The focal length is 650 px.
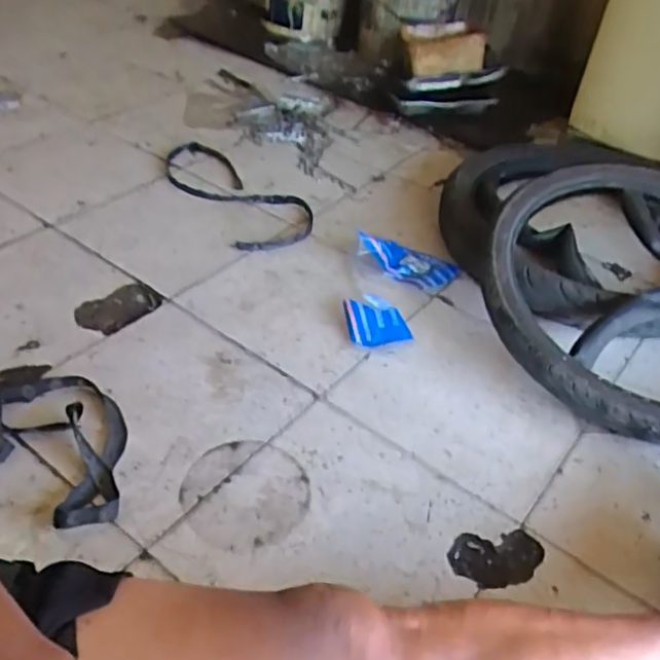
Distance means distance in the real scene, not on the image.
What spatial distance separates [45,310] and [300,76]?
1.075 metres

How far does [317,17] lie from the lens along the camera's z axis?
1.815 meters

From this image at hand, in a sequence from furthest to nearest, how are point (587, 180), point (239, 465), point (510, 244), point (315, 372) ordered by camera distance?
point (587, 180)
point (510, 244)
point (315, 372)
point (239, 465)

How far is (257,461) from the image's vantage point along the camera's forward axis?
0.793 meters

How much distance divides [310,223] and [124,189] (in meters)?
0.362

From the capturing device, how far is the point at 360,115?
5.244 feet

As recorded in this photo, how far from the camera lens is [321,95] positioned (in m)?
1.702

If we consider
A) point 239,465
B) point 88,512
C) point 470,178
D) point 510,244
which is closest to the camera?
point 88,512

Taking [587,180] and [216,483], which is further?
[587,180]

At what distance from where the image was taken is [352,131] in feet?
4.935

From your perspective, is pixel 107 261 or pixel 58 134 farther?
pixel 58 134

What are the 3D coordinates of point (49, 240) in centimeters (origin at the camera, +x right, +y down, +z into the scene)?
(-46.4, -14.9, 108.1)

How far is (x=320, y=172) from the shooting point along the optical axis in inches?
52.49

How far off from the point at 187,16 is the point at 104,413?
159.9cm

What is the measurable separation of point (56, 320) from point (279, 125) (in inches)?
30.95

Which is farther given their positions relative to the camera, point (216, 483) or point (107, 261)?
point (107, 261)

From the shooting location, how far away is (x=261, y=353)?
0.950 meters

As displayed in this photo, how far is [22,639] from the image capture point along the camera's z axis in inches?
10.00

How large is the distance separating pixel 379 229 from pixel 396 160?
13.22 inches

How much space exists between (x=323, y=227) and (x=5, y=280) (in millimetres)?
521

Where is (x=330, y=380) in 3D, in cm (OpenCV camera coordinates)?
(0.1, 6.9, 89.0)

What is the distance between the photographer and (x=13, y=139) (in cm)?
137.8

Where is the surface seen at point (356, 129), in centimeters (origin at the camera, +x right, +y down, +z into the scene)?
(6.1, -46.6, 151.4)
